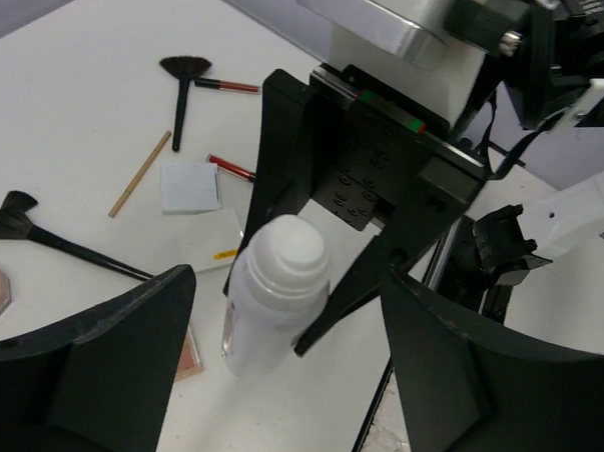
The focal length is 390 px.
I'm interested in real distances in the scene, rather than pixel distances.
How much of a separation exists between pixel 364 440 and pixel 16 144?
556 mm

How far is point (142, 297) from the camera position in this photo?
0.350ft

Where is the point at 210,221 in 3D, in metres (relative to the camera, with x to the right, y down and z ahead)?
(-0.117, -0.006, 0.503)

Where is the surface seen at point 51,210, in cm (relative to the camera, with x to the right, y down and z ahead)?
(-29.9, -1.9, 46.3)

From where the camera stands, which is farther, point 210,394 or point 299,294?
point 210,394

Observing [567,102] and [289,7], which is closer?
[567,102]

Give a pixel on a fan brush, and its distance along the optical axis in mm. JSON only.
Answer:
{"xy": [184, 83], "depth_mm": 598}

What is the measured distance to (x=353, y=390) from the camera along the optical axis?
0.462 metres

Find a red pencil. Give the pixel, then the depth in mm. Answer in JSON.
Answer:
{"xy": [231, 167], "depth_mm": 550}

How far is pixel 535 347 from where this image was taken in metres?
0.072

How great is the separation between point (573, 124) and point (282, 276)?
185 millimetres

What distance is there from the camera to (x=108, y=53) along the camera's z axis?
595mm

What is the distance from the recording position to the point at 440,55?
120mm

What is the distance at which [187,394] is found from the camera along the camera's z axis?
1.355ft

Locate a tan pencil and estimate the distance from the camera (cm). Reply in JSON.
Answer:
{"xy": [140, 173], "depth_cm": 51.4}

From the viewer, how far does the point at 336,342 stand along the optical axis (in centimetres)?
48.4

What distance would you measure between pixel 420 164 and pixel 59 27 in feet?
2.188

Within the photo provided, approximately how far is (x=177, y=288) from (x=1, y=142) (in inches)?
19.79

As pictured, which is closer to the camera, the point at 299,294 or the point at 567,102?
the point at 299,294

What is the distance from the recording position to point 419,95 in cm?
14.7
